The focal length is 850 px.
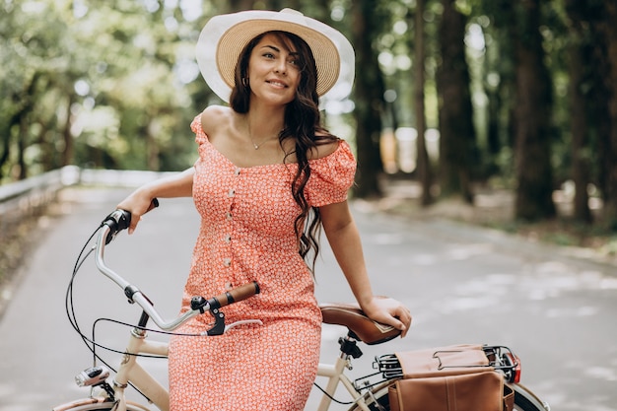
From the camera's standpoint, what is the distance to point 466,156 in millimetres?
20516

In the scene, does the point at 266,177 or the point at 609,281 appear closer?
the point at 266,177

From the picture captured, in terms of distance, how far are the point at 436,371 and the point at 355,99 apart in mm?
21660

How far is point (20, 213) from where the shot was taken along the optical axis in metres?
16.5

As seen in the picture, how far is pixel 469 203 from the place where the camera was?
1992 centimetres

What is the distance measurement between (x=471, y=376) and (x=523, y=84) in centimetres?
1412

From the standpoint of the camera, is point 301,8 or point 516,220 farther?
point 301,8

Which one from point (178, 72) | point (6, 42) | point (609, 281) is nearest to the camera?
point (609, 281)

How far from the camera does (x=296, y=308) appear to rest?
3.09 m

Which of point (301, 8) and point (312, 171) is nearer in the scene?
point (312, 171)

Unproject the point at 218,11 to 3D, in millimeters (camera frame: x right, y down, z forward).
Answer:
(-3499, -7534, 33156)

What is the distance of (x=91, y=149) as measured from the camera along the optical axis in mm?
60125

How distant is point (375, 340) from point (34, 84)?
25.3 m

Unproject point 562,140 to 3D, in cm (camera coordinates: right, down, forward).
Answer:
(898, -230, 3025)

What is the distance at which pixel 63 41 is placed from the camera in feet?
67.5

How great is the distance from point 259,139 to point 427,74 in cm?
3572

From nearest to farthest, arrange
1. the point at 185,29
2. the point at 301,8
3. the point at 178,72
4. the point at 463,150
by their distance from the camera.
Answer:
the point at 463,150, the point at 301,8, the point at 185,29, the point at 178,72

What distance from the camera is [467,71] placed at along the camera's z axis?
21.5 metres

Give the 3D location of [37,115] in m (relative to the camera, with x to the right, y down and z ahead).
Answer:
(-10.52, -3.49, 33.22)

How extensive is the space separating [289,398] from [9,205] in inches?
492

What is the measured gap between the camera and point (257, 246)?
3078mm

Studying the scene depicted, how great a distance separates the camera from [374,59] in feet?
80.1

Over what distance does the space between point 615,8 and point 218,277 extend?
12704mm
